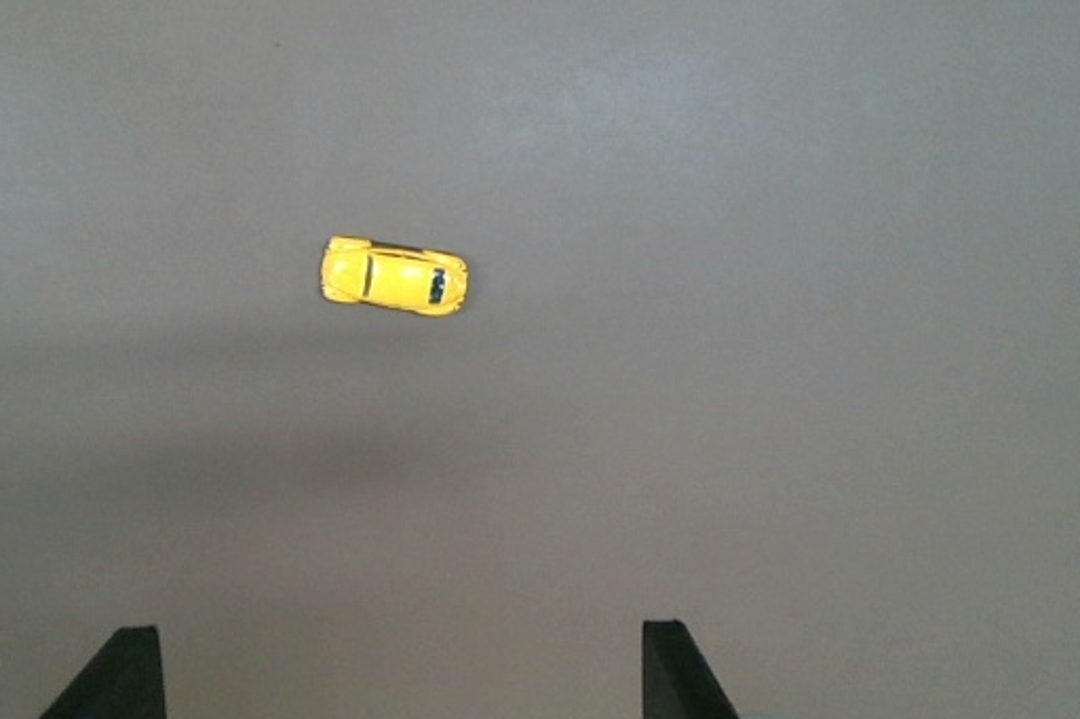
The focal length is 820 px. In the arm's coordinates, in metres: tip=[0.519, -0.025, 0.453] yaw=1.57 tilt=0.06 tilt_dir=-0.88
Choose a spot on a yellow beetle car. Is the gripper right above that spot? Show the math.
Yellow beetle car: at (399, 277)
Where the gripper would land: (468, 321)
Offset right in the image ≈ -0.046 m
Offset up in the image ≈ 0.039 m
Image right, in the arm's axes = (cos(yaw), sin(yaw)) = (cos(1.57), sin(1.57)) = (0.001, 1.000)
Image up, in the arm's axes = (-sin(yaw), cos(yaw)) = (-1.000, 0.001)
Move = offset right · image right + offset up · image up = -0.046 · (0.001, 1.000) + 0.039 · (-1.000, 0.001) = (-0.039, -0.046) m
Goal = tip + move = (0.519, -0.025) + (-0.039, -0.046) = (0.480, -0.071) m
Distance to move = √((-0.039)² + (-0.046)²) = 0.060 m
Lined up (within 0.02 m)? 0.060 ≥ 0.02, so no
